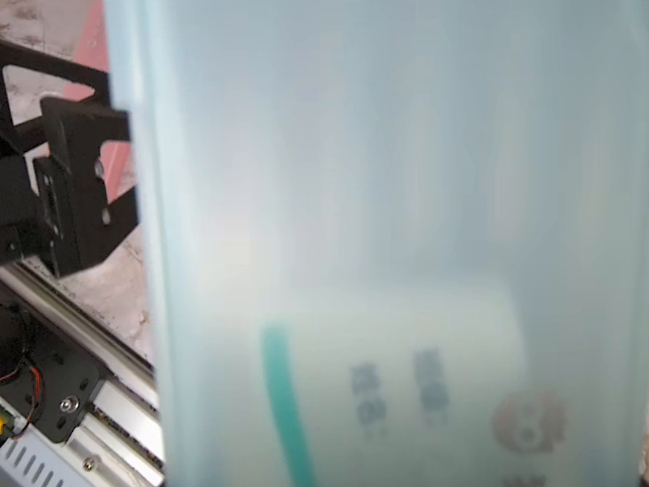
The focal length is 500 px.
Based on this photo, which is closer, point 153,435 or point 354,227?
point 354,227

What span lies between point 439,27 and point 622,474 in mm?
63

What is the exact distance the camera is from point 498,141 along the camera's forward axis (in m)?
0.058

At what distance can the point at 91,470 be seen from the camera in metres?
0.479

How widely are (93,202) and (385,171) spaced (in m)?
0.193

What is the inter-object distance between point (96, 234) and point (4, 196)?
35 millimetres

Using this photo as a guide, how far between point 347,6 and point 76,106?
0.611ft

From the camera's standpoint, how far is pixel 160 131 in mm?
68

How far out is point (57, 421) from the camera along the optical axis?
0.488 metres

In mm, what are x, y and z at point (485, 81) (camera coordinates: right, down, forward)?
(20, -18, 57)

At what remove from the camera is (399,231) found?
6.3cm

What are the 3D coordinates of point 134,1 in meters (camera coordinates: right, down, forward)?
(-0.023, -0.028, 0.064)

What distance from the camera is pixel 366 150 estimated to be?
2.44 inches

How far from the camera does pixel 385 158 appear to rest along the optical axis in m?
0.062

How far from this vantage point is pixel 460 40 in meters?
0.057

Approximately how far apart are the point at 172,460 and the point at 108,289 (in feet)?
1.487

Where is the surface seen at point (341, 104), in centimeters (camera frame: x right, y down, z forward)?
(0.3, -1.6, 6.1)

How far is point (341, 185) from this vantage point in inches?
2.51
